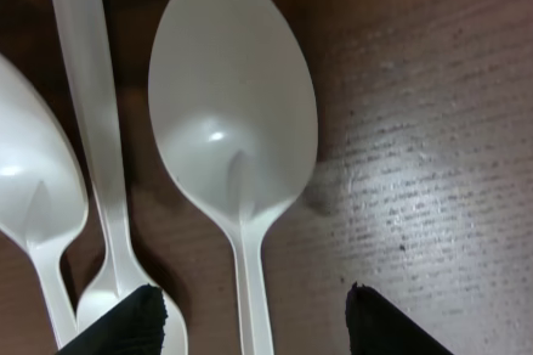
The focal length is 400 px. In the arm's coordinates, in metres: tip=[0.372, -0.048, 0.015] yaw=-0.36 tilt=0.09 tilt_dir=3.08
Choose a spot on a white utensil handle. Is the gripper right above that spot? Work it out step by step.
White utensil handle: at (251, 293)
Where the gripper would land: (252, 256)
Error right in the image ≈ 0.000 m
Error up in the image ≈ -0.018 m
Image right, in the arm's axes = (cos(yaw), sin(yaw)) = (cos(-0.36), sin(-0.36)) = (0.936, -0.352)
Image up, in the arm's axes = (-sin(yaw), cos(yaw)) = (0.352, 0.936)
Move = error right × image right + error up × image up = 0.000 × (0.936, -0.352) + (-0.018) × (0.352, 0.936) = (-0.006, -0.017) m
Goal = tip + move = (0.372, -0.048) + (-0.006, -0.017) = (0.366, -0.065) m
Length of the move = √((-0.006)² + (-0.017)²) = 0.018 m
Lined up (within 0.02 m)? 0.018 < 0.02, so yes
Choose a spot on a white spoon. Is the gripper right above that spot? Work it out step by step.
White spoon: at (230, 83)
Where the gripper would land: (252, 256)
Error right in the image ≈ -0.005 m
Error up in the image ≈ 0.050 m
Image right, in the arm's axes = (cos(yaw), sin(yaw)) = (cos(-0.36), sin(-0.36)) = (0.936, -0.352)
Image up, in the arm's axes = (-sin(yaw), cos(yaw)) = (0.352, 0.936)
Move = error right × image right + error up × image up = -0.005 × (0.936, -0.352) + 0.050 × (0.352, 0.936) = (0.013, 0.049) m
Goal = tip + move = (0.372, -0.048) + (0.013, 0.049) = (0.385, 0.001) m
Length of the move = √(0.013² + 0.049²) = 0.051 m
Lined up (within 0.02 m)? 0.051 ≥ 0.02, so no
